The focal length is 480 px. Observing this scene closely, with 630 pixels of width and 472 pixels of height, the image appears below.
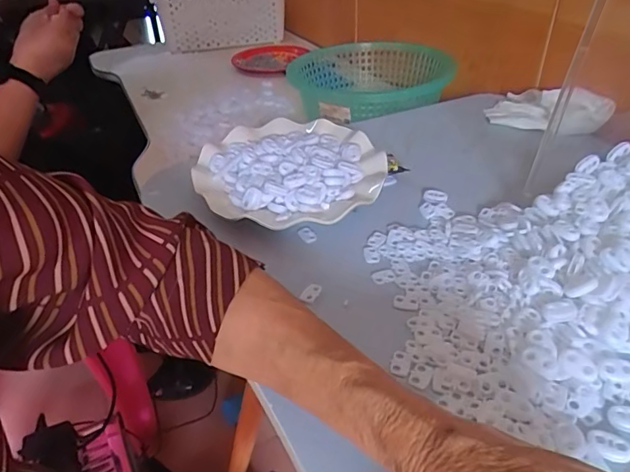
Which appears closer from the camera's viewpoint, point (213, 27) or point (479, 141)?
point (479, 141)

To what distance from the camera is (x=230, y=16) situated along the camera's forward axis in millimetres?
1225

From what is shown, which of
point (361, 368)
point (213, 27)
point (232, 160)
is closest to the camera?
point (361, 368)

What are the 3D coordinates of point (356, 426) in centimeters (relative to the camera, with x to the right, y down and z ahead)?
(2.0, 9.2, 23.3)

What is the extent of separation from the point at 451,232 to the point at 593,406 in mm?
170

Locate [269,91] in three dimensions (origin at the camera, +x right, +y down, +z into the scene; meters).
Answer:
(-0.087, -0.277, 0.921)

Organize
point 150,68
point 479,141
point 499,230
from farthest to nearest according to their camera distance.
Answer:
1. point 150,68
2. point 479,141
3. point 499,230

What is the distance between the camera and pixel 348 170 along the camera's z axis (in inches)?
18.25

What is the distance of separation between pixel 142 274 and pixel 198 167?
0.21 m

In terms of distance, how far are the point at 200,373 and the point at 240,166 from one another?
32.50 inches

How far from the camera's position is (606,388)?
288 mm

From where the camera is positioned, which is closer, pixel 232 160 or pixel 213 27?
pixel 232 160

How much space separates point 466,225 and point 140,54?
0.99 meters

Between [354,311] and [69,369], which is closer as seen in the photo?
[354,311]

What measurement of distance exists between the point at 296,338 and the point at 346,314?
0.10m

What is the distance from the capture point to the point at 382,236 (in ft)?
1.36

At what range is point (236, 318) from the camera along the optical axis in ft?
0.89

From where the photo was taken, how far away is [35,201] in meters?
0.24

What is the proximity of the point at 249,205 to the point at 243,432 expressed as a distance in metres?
0.59

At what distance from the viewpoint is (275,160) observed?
18.77 inches

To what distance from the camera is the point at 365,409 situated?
0.734 ft

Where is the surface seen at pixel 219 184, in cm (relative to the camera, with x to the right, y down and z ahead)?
(-9.1, -4.9, 46.1)

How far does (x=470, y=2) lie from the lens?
0.63m
